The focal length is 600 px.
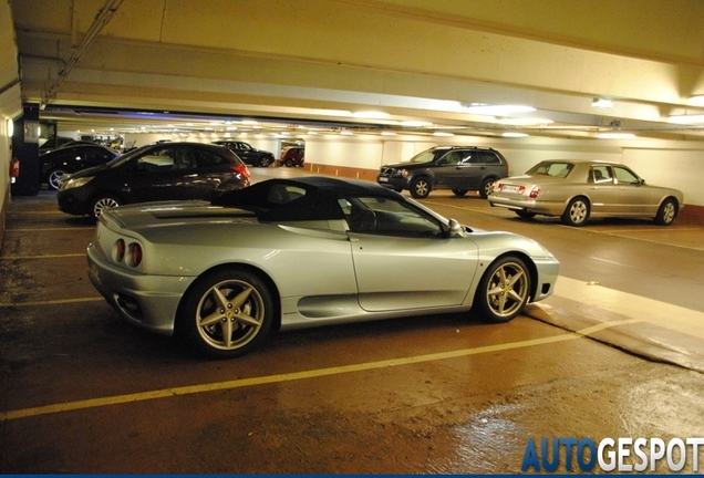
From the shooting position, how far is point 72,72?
1049 centimetres

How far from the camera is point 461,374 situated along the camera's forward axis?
15.5ft

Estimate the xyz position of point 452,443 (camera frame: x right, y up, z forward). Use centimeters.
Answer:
(61, -124, 362)

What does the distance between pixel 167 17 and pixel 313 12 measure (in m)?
1.75

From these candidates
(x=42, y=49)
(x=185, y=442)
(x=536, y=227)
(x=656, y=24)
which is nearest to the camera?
(x=185, y=442)

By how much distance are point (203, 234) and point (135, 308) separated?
0.76 metres

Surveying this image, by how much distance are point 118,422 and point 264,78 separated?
766cm

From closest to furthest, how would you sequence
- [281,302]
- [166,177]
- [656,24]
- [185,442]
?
[185,442] < [281,302] < [656,24] < [166,177]

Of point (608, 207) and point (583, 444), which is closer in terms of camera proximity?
point (583, 444)

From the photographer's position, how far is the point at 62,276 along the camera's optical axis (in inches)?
287

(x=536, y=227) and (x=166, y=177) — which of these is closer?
(x=166, y=177)

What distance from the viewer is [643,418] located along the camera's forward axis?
4102mm

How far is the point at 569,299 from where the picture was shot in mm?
7332

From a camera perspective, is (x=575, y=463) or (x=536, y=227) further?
(x=536, y=227)

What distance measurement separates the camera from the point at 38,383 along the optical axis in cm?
410

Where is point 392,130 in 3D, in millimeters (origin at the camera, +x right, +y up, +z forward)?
(1644, 4435, 24250)

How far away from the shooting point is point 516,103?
451 inches

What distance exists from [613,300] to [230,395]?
5330 millimetres

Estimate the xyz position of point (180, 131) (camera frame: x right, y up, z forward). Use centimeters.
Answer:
(-1307, 825, 4556)

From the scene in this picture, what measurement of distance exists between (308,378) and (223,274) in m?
1.03

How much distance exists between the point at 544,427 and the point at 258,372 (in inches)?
81.8

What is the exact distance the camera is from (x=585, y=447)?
369cm

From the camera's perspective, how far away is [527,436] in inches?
148
